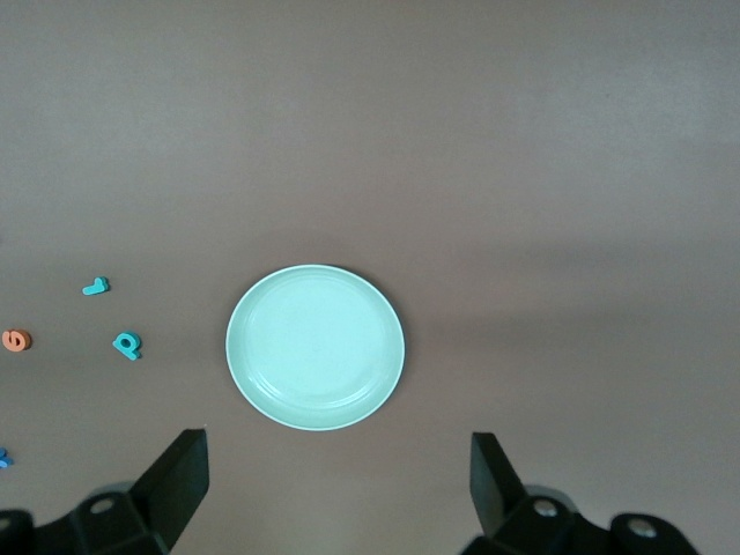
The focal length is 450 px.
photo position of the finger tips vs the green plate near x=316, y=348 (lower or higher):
Lower.
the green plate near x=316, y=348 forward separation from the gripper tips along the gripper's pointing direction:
14 in.
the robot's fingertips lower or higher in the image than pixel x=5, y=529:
Higher.
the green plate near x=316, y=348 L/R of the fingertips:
Left.
